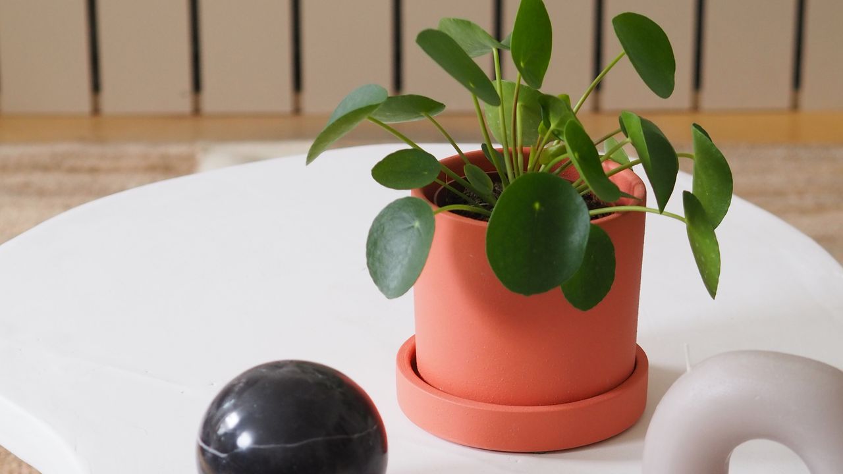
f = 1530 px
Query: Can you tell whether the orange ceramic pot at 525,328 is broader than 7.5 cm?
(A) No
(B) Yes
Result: B
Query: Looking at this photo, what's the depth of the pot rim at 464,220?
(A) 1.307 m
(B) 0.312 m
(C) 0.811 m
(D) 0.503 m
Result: C
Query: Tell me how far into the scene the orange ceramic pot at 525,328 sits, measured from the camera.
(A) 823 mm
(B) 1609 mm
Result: A
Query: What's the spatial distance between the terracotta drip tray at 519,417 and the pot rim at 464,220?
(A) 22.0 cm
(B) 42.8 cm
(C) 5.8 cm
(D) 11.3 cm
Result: D
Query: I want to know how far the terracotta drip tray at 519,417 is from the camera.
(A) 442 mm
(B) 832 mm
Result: B
